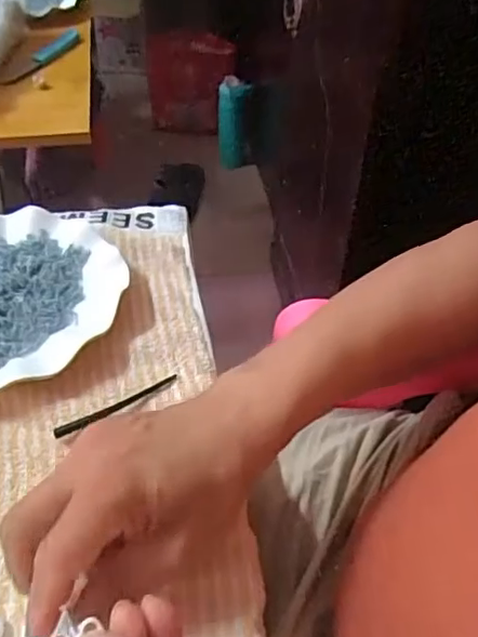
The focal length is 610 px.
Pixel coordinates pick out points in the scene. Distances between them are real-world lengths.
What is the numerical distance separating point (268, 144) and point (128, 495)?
4.175 feet

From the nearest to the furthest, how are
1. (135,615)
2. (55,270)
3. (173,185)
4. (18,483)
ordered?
(135,615)
(18,483)
(55,270)
(173,185)

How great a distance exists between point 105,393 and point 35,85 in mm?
481

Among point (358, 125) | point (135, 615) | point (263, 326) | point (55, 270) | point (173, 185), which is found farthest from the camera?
point (173, 185)

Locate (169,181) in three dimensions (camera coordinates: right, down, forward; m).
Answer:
(-0.167, -0.330, 1.412)

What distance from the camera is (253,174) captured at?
1481 mm

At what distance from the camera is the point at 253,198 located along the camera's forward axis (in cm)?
145.3

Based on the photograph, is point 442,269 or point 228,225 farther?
point 228,225

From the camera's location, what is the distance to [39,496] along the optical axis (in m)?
0.29

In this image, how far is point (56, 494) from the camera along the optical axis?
0.29m

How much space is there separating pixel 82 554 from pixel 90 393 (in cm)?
14.6

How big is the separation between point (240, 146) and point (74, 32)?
2.175 ft

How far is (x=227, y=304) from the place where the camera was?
1151 mm

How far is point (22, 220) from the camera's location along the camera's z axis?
1.662 feet

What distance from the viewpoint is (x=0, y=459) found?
369mm

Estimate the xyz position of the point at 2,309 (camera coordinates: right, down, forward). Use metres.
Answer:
(-0.171, -0.008, 0.436)

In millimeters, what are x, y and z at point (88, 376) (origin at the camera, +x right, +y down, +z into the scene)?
(-100, 37, 404)

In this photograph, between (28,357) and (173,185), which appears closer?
(28,357)

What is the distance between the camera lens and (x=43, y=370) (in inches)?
16.13

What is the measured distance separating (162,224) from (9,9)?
1.577ft

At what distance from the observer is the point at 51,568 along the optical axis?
0.872ft

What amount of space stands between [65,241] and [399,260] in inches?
10.28

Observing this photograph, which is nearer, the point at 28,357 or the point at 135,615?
the point at 135,615
